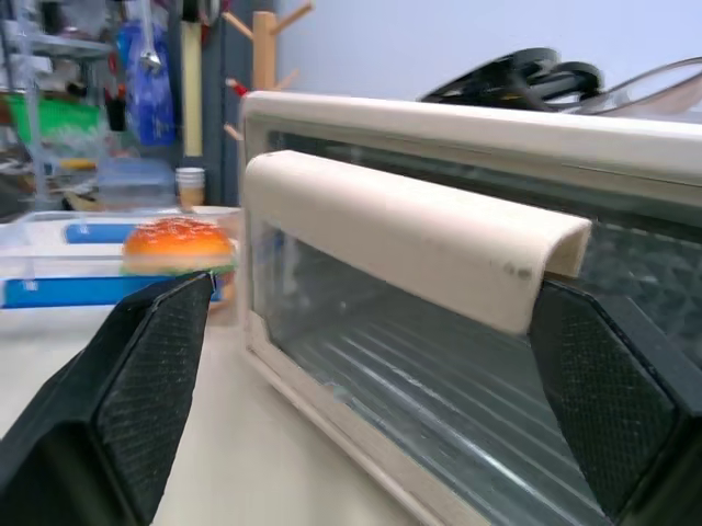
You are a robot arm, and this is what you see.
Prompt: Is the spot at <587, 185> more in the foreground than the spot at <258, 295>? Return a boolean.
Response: True

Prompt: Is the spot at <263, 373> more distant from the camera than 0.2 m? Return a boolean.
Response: True

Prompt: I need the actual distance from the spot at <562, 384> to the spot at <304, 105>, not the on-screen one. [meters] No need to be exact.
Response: 0.18

